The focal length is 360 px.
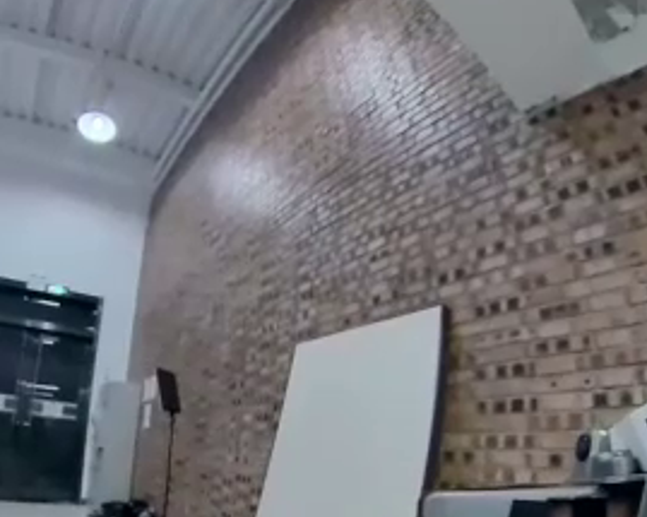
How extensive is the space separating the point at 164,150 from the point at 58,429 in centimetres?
514.5

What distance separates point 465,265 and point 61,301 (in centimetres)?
540.7

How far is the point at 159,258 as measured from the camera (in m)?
4.918

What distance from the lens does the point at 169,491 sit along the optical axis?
8.858 ft

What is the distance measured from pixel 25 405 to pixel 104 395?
1371 millimetres

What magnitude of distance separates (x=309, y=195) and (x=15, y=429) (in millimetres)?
4856

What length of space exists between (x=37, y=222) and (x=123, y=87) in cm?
248.4

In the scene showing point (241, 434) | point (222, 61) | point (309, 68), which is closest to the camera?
point (241, 434)

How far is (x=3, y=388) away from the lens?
3498 millimetres

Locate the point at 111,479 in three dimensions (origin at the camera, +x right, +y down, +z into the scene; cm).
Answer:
(-250.7, 263.7, 333.0)

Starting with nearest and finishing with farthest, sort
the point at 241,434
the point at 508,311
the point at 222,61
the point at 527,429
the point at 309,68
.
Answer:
the point at 527,429
the point at 508,311
the point at 241,434
the point at 309,68
the point at 222,61

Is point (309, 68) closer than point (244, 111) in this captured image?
Yes

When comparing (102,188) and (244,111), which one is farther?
(102,188)

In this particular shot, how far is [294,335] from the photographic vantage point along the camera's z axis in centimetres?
223.9

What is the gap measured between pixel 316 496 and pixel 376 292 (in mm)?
1023

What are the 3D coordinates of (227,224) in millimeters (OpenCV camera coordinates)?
(-883, -343, 3478)

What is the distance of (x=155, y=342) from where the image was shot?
13.640ft

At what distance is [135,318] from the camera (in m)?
5.185

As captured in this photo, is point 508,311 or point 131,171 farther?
point 131,171

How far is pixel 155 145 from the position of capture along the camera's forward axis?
6.210m

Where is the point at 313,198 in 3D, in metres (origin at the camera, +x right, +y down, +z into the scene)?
(-0.058, -0.396, 2.549)

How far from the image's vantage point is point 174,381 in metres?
2.936

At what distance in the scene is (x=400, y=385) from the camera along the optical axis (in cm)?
144.9
